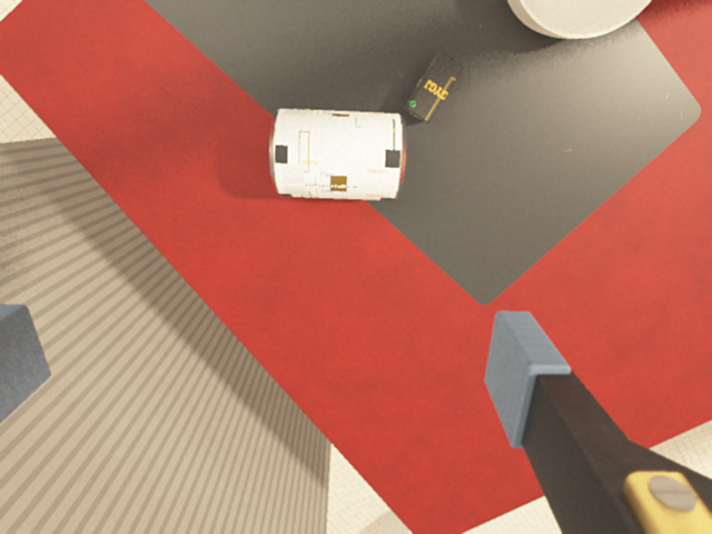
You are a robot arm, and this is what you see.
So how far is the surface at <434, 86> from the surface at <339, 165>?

11.0 cm.

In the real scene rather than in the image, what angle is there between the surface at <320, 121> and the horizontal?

52 degrees.

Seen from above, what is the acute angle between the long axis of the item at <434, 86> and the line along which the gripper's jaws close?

60 degrees.

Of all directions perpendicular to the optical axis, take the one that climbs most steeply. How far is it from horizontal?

21 degrees.

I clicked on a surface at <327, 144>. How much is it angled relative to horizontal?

20 degrees.

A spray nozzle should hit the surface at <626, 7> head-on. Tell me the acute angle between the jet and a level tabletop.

10 degrees.

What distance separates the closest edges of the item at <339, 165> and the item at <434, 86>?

0.9 cm.

